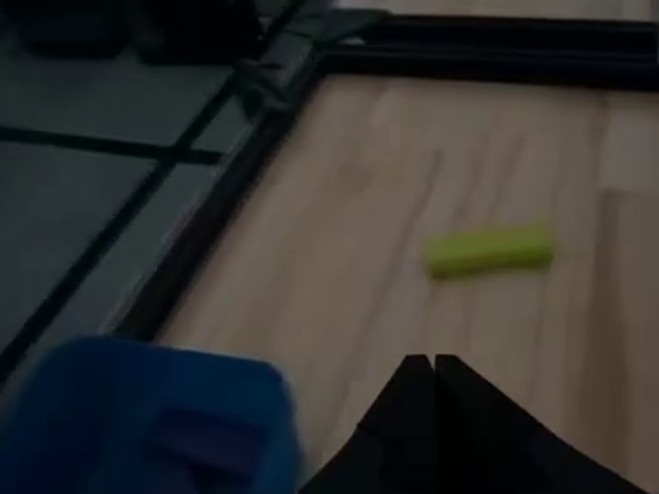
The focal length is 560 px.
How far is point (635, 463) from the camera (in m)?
0.262
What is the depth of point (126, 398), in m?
0.298
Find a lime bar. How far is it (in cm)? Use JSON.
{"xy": [490, 251], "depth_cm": 33.7}
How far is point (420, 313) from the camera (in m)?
0.332
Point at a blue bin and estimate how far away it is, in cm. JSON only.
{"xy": [85, 418], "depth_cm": 28.5}
